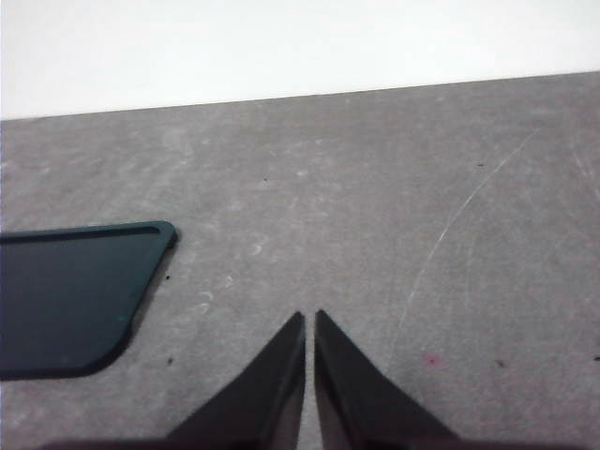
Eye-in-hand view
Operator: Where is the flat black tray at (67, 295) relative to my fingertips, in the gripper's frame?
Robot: Left by 182 mm / down by 95 mm / forward by 175 mm.
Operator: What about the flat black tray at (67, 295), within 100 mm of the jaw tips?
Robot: No.
